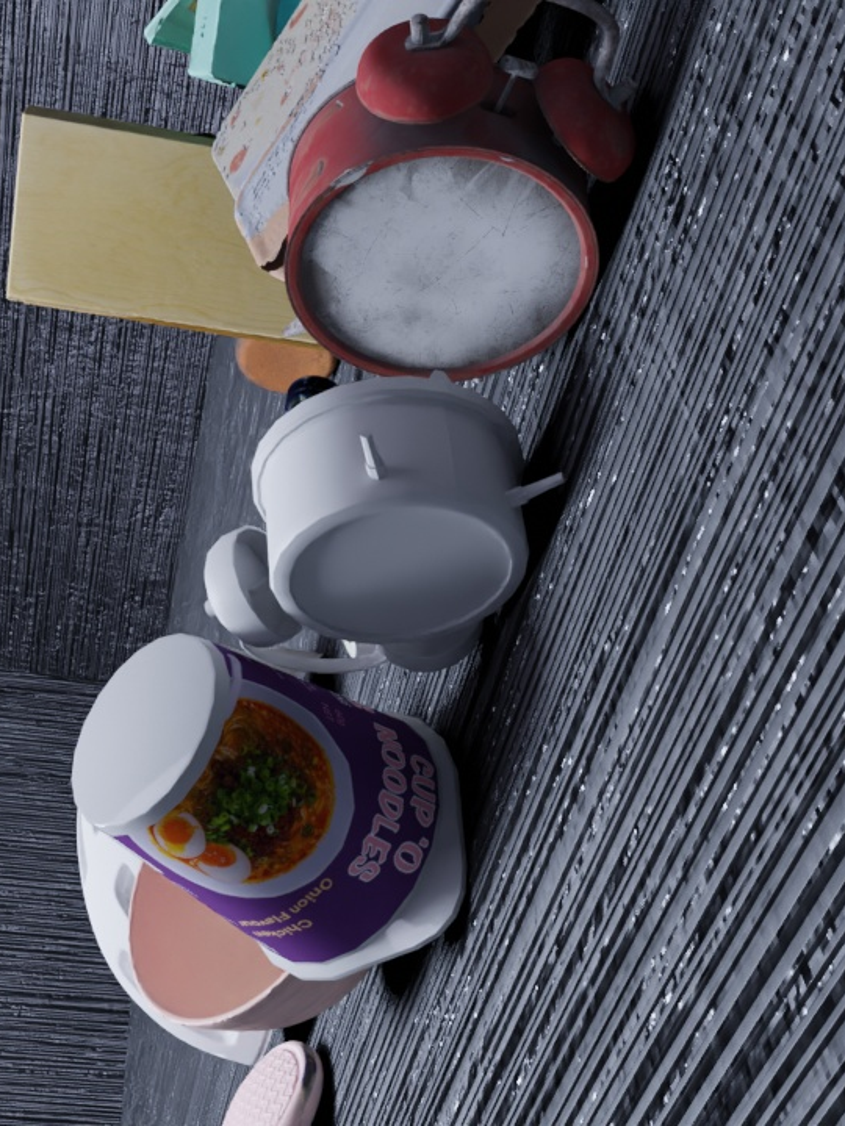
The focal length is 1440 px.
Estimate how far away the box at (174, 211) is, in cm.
101.7
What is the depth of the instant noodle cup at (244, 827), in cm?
58.0
